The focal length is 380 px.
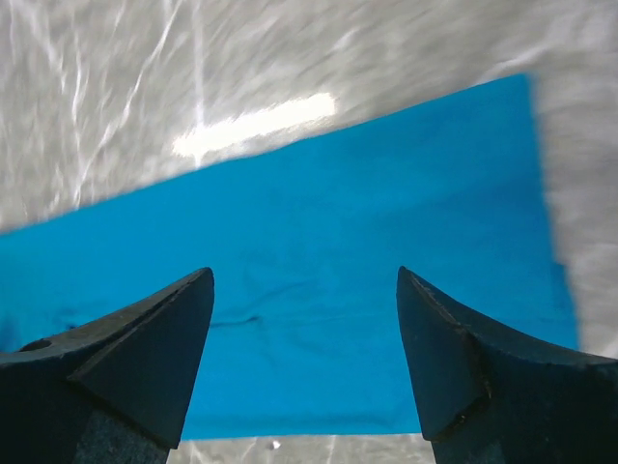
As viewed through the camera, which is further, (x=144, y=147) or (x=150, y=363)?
(x=144, y=147)

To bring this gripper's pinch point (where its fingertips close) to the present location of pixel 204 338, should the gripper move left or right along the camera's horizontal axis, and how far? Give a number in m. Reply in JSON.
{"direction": "left", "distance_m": 0.035}

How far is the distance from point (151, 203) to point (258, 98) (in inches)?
4.55

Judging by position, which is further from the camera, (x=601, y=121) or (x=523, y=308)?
(x=523, y=308)

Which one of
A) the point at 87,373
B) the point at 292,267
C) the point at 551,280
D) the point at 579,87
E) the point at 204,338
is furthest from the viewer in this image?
the point at 292,267

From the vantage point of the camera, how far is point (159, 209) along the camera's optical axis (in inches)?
11.01

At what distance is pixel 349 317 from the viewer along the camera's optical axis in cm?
26.0

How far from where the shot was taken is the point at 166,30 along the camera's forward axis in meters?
0.240

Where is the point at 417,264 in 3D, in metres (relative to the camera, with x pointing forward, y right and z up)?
(0.235, 0.063, -0.021)

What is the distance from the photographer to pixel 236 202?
10.23 inches

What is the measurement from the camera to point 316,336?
272 mm

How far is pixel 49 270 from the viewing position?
1.094ft

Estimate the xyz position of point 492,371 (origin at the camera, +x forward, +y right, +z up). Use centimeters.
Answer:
(6.6, 3.1, -2.5)

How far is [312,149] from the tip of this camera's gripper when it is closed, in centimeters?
10.9

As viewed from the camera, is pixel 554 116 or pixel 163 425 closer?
pixel 163 425

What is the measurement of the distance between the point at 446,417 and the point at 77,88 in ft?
1.021

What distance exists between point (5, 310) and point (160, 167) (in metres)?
0.250

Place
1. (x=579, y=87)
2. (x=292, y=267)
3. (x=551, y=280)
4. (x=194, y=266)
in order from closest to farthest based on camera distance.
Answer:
(x=579, y=87)
(x=551, y=280)
(x=292, y=267)
(x=194, y=266)

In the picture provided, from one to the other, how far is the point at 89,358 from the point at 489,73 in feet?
0.692

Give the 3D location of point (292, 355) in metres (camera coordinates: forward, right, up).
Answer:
(0.283, -0.018, -0.093)

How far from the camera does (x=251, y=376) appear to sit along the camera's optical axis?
0.985 ft

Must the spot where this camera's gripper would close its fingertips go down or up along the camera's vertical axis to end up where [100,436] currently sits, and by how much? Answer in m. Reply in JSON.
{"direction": "down", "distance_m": 0.022}

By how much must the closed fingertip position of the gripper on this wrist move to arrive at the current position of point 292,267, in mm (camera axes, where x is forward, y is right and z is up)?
(112, -11, -7)

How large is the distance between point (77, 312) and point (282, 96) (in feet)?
0.890

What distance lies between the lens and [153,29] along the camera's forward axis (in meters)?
0.243

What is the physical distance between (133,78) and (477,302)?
0.268 m

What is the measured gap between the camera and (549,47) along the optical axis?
0.608 feet
